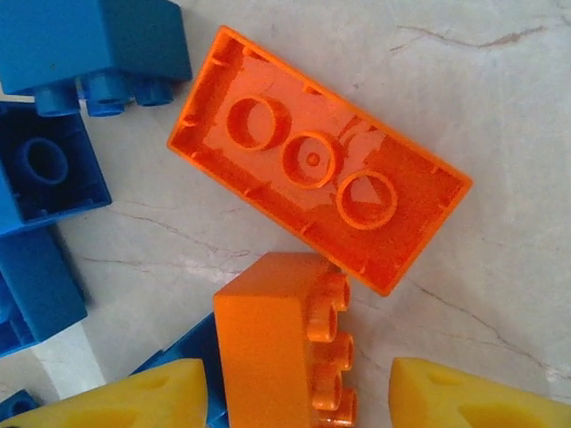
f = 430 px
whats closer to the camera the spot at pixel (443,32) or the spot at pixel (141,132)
spot at pixel (443,32)
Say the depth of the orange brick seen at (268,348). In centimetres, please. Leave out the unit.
8.6
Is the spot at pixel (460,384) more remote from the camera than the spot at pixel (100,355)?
No.
